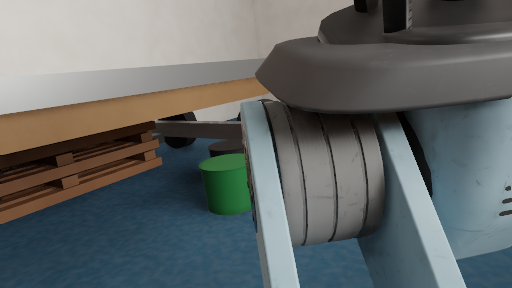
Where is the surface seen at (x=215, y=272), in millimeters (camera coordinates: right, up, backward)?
(-183, -580, -1474)

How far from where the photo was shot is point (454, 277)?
21.5cm

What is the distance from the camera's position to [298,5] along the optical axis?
5923 millimetres

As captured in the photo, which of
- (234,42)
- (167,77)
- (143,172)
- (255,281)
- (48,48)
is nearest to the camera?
(255,281)

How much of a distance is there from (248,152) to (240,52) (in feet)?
20.362

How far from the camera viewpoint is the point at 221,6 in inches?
225.76

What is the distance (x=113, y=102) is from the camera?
70.68 inches

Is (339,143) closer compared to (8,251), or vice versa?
(339,143)

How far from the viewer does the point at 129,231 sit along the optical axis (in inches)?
77.58

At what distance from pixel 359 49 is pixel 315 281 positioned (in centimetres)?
128.3

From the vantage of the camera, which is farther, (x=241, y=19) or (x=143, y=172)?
(x=241, y=19)

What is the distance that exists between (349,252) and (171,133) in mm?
2660

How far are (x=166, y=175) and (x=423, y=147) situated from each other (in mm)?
2928

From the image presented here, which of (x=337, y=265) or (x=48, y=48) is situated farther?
(x=48, y=48)

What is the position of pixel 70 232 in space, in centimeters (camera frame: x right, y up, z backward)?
(-116.2, -55.5, -204.6)

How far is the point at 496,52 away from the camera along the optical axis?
19.7 centimetres

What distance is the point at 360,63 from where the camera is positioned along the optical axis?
0.202 m

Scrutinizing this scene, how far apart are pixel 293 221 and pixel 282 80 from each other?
0.114 meters

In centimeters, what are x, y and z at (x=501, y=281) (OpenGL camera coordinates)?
(92.2, -51.6, -122.6)

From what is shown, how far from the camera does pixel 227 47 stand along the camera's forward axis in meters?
5.913

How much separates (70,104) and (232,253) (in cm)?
108.7

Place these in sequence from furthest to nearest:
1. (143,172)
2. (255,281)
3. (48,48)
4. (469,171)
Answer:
1. (48,48)
2. (143,172)
3. (255,281)
4. (469,171)

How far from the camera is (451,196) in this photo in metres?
0.255
